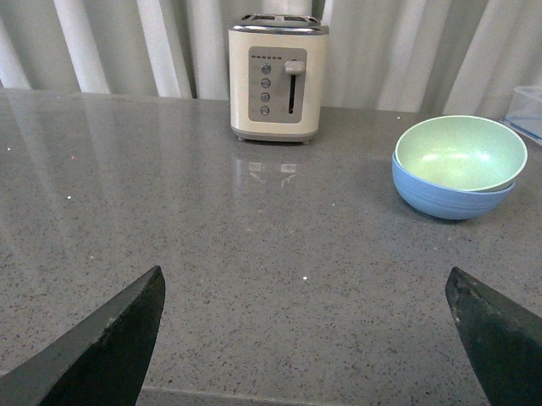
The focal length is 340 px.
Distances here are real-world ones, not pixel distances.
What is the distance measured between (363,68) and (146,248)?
2.056ft

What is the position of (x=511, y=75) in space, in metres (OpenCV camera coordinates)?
(0.526, -0.289, 0.729)

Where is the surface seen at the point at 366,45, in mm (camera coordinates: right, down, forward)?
(205, -350, 721)

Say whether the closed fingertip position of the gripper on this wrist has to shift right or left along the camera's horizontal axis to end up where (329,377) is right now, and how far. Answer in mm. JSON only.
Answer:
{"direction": "right", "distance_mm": 32}

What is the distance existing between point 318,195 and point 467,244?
0.181 m

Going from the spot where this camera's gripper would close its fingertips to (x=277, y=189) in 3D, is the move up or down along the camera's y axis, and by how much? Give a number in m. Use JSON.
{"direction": "up", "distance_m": 0.047}

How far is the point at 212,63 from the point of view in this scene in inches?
29.51

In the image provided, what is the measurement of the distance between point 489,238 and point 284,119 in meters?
0.337

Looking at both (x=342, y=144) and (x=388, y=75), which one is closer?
(x=342, y=144)

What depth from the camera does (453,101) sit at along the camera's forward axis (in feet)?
2.470

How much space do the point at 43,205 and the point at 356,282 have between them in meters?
0.372

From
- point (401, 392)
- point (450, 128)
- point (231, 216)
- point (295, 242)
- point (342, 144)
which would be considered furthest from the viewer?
point (342, 144)

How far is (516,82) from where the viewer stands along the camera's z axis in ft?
2.409

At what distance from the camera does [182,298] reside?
29.2 cm

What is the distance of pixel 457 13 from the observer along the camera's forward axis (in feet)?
2.250

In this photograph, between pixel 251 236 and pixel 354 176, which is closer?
pixel 251 236

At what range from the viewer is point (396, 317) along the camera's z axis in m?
0.283

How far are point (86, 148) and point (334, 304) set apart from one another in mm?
475

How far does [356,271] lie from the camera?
0.328 meters

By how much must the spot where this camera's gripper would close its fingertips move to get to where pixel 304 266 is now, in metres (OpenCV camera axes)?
(0.024, 0.036, 0.230)

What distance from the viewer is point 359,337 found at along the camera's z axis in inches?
10.48

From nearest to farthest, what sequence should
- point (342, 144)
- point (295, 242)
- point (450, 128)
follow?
1. point (295, 242)
2. point (450, 128)
3. point (342, 144)

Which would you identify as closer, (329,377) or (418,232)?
(329,377)

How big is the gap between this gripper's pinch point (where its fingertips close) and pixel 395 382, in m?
0.185

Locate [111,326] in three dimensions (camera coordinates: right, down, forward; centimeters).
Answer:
(-3.5, 2.6, 7.3)

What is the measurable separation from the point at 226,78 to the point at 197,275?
1.916 ft

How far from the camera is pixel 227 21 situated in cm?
70.3
